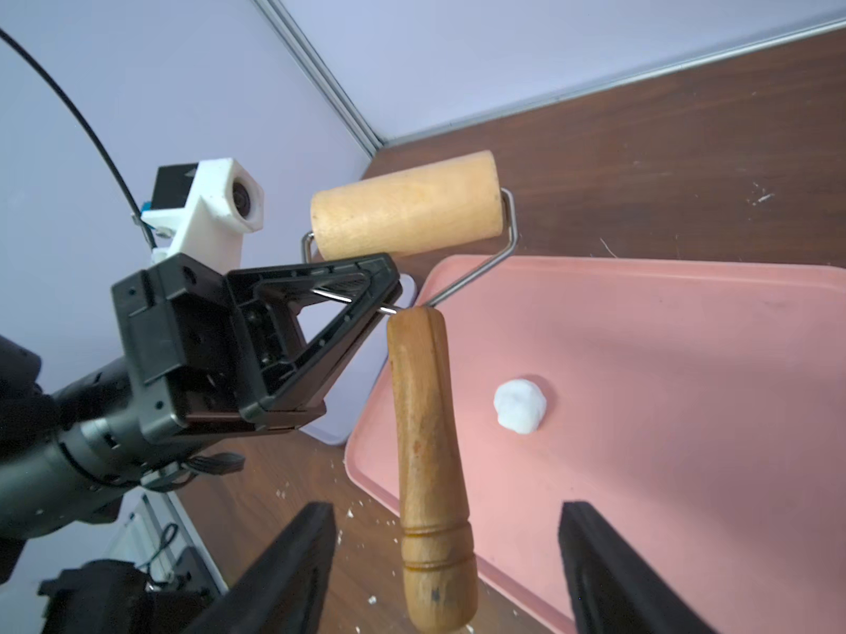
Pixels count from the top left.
Which direction, right or left, would a robot push the white dough to get it to the pink tray near column 718, row 377? -> right
Which vertical direction in the frame moves the gripper away from the roller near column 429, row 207? -> down
Horizontally in the photo, is the path from the roller to the pink tray near column 718, row 377 to the right or to the left? -> right
For moving the white dough to the roller, state the direction in the image: up or down. -> up
Measured from the roller, is the pink tray near column 718, row 377 up or down in the camera frame? -> down
